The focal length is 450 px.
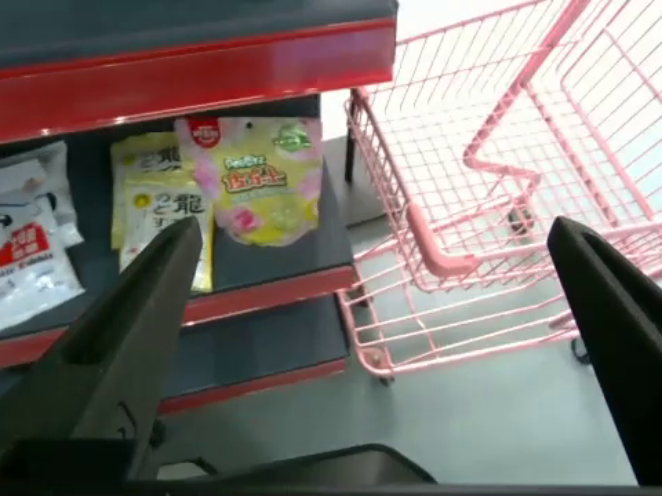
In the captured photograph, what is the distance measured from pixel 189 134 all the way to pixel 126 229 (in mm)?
200

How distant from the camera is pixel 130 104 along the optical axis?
0.28 m

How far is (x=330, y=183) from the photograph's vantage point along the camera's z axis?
714 millimetres

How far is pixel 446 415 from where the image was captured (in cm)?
108.1

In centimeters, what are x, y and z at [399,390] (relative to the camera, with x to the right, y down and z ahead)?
(16.6, 34.7, 109.6)

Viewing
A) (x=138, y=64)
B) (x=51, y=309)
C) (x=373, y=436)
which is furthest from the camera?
(x=373, y=436)

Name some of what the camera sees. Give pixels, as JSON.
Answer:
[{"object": "pink cart", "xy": [385, 179]}]

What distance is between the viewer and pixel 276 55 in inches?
10.90

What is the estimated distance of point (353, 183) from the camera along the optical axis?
1293mm

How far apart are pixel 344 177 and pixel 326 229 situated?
643 mm

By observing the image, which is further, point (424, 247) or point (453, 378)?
point (453, 378)

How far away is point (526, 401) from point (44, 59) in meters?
1.16

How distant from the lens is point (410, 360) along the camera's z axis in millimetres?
1039

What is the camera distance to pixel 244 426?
1.06 m

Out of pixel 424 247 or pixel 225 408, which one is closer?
pixel 424 247

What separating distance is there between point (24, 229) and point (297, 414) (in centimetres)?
70.3

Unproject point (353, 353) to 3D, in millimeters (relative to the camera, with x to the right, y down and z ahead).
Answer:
(56, 258, 1103)

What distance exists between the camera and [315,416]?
107.2cm
